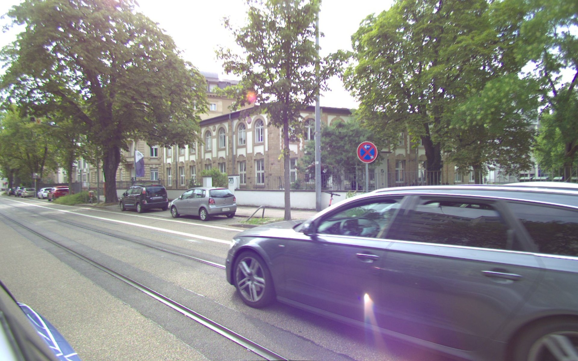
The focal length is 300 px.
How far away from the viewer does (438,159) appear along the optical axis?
21173 millimetres

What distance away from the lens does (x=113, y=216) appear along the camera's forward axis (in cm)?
1630

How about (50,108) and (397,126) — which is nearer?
(397,126)

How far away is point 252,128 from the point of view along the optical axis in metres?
27.2

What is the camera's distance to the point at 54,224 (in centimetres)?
1236

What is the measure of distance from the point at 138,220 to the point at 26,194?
44.9 m

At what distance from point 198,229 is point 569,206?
10109mm

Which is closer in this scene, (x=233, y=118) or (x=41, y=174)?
(x=233, y=118)

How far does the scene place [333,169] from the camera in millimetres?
19345

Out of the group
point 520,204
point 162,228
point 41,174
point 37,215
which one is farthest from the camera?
point 41,174

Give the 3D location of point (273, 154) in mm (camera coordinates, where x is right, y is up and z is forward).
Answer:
(-933, 2050, 25278)

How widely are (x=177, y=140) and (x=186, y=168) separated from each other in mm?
15785

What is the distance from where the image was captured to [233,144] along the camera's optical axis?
29.0 m

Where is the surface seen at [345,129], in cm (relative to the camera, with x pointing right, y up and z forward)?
(417, 337, 2062)

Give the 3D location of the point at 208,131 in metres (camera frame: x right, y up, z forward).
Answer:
(-8.17, 4.98, 32.15)

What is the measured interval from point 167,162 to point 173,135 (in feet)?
65.1

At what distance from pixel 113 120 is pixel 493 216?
24326mm

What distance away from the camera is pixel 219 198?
42.8ft

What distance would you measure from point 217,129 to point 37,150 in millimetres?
28335

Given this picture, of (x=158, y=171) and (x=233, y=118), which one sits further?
(x=158, y=171)

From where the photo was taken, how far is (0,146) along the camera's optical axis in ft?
130

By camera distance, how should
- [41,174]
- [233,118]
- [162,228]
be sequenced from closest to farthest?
[162,228] < [233,118] < [41,174]

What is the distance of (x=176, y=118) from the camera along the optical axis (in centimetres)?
2439
